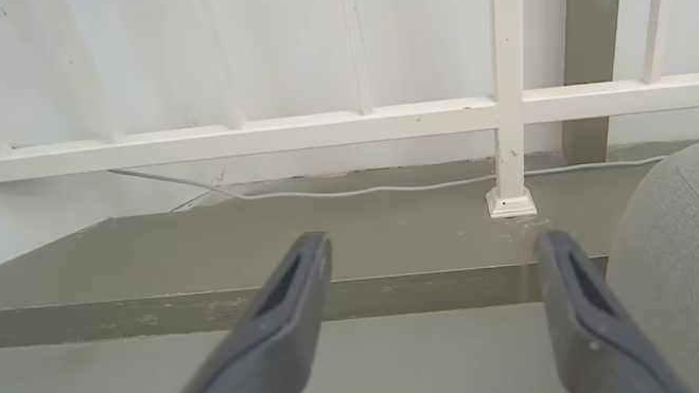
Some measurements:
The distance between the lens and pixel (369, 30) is 36.5 in.
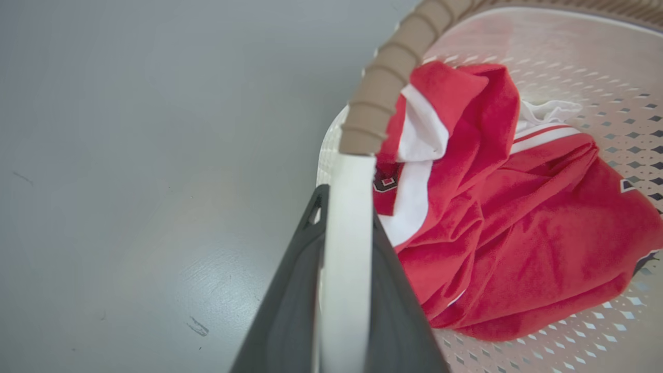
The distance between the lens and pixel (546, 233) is 7.1 in.
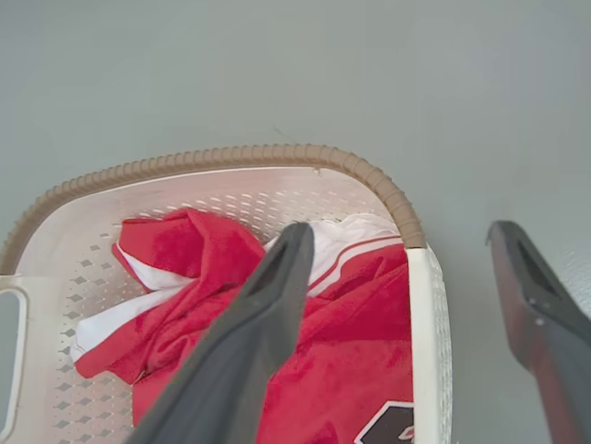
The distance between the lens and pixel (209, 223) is 12.6 in.
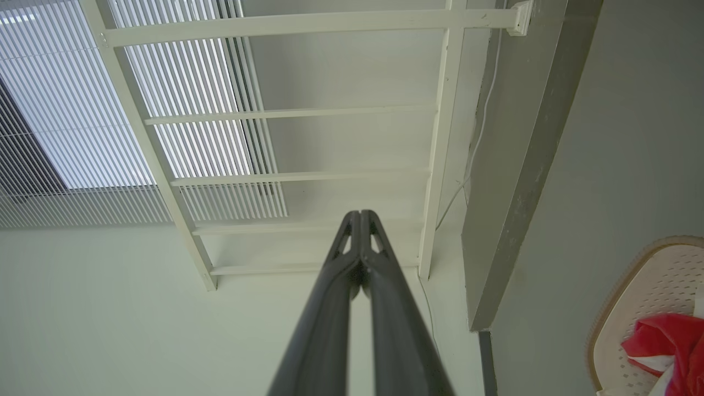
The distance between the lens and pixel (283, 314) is 40.9 in.
